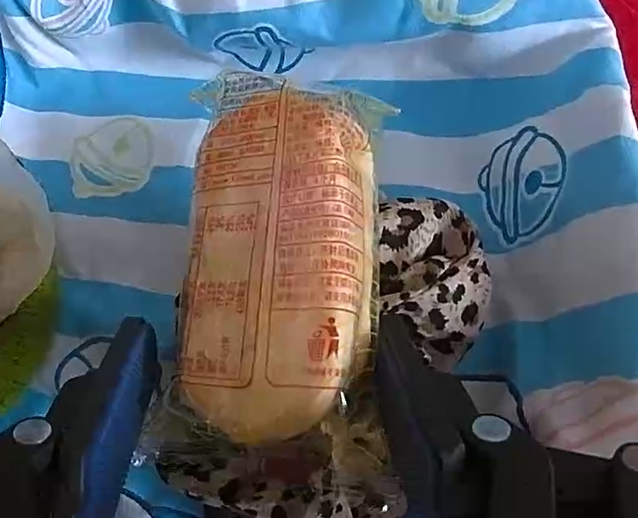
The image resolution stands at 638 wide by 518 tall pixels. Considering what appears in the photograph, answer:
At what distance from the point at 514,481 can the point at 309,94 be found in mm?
93

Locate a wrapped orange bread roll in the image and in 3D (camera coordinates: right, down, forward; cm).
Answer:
(279, 246), at (-0.8, -0.3, 10.5)

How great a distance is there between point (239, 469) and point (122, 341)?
0.035m

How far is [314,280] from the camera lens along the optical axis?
0.330 feet

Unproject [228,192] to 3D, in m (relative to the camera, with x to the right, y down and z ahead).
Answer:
(-0.020, -0.015, 0.114)

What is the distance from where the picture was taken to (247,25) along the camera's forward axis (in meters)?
0.163

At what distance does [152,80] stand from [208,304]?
0.413 ft

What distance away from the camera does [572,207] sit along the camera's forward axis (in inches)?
5.15

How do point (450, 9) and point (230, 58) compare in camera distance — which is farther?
point (230, 58)

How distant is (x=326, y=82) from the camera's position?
18.8 centimetres

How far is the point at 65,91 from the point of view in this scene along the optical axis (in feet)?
0.623

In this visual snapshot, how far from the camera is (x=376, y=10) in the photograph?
0.509 feet

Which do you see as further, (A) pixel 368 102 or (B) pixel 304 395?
(A) pixel 368 102

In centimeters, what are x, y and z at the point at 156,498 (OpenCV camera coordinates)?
(-4.2, 6.6, 12.6)

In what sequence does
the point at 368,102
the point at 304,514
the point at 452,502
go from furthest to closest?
the point at 368,102 → the point at 304,514 → the point at 452,502

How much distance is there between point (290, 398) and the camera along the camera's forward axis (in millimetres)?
95

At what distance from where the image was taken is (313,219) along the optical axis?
10.6 centimetres

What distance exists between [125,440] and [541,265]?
0.373 ft
